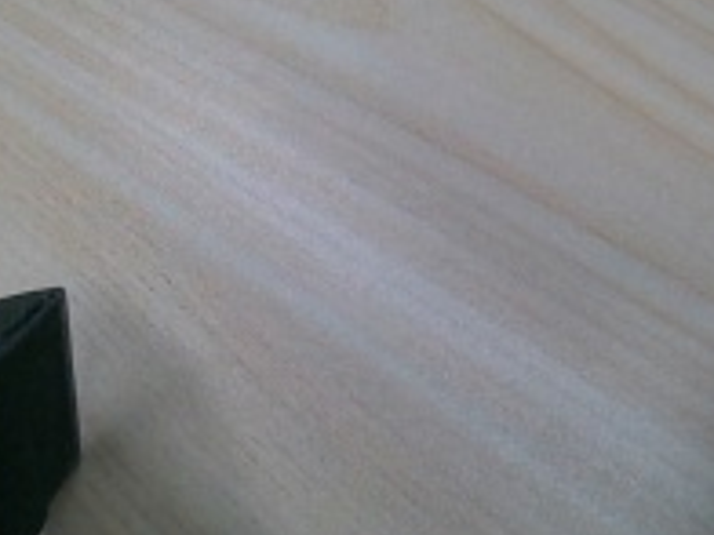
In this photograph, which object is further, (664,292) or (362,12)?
(362,12)

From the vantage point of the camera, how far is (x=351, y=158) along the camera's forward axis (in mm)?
118

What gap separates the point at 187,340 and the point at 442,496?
39 millimetres

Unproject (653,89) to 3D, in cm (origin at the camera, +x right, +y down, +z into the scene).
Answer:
(4.7, -2.8, 12.4)

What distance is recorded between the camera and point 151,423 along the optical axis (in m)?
0.100

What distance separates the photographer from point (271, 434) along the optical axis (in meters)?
0.099

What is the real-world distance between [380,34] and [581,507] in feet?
0.258

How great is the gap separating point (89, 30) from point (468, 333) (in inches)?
3.13

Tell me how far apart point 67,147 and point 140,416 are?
0.146 feet

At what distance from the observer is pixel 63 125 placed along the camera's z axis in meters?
0.121

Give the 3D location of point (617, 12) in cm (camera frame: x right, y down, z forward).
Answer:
(4.4, -4.3, 13.1)

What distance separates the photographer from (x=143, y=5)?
13.2cm

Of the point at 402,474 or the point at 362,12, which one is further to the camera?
the point at 362,12

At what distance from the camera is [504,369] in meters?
0.103

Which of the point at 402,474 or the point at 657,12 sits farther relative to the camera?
the point at 657,12

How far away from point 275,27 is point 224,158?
27 millimetres

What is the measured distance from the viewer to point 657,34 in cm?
12.9

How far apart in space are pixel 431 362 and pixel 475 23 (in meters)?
0.060

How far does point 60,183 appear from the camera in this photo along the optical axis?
117 mm

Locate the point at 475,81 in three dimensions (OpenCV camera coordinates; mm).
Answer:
(19, -29, 125)

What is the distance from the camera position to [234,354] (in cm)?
10.4
